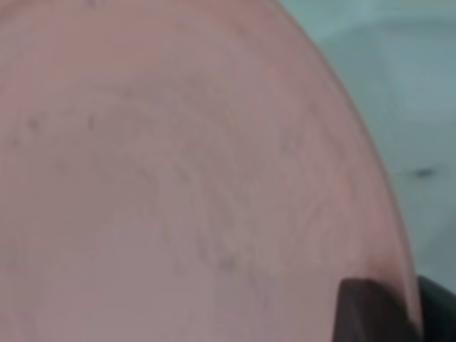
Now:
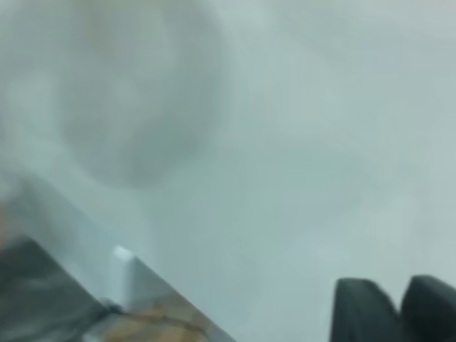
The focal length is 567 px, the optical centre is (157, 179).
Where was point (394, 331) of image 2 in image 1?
on the gripper
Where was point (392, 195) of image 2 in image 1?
out of view
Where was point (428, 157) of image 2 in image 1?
out of view
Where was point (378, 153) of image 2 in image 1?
out of view
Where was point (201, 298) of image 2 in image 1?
out of view
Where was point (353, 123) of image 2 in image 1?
out of view
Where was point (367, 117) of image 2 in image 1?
out of view
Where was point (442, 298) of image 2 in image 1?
on the gripper
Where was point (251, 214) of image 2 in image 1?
out of view
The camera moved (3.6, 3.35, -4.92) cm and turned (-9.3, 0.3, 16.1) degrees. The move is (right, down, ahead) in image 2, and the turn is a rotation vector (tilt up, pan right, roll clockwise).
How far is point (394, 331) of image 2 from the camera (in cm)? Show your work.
Same point in image 1: it moves with the camera, so can't triangulate
Estimated depth ~ 9.9 cm
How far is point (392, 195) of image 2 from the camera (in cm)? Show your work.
Same point in image 1: out of view, so can't triangulate
Estimated depth ~ 26.4 cm
